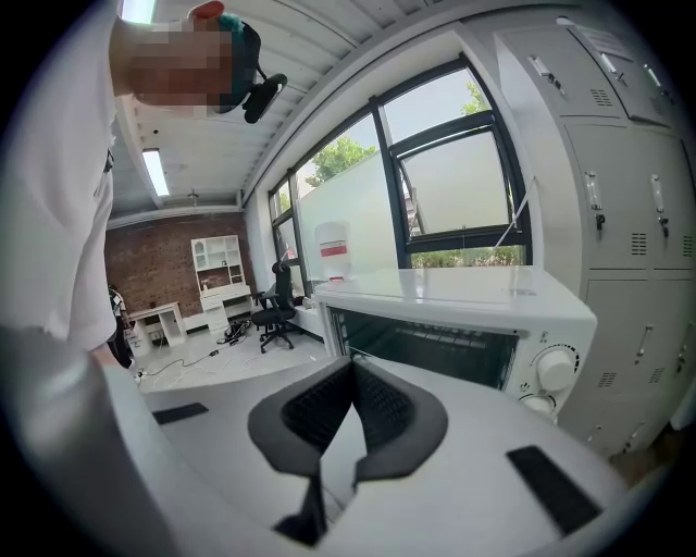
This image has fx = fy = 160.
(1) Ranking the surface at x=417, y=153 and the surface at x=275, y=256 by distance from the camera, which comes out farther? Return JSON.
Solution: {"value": "surface at x=275, y=256"}
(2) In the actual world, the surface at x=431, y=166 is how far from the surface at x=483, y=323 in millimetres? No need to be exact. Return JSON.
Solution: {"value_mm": 1501}
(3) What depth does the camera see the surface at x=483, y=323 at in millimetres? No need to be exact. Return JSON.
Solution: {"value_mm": 138}
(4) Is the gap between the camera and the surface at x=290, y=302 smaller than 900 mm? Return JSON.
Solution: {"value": false}
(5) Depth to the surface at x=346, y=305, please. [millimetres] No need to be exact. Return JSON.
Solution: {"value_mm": 286}
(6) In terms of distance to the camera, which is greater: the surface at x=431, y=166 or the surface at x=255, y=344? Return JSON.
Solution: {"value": "surface at x=255, y=344"}
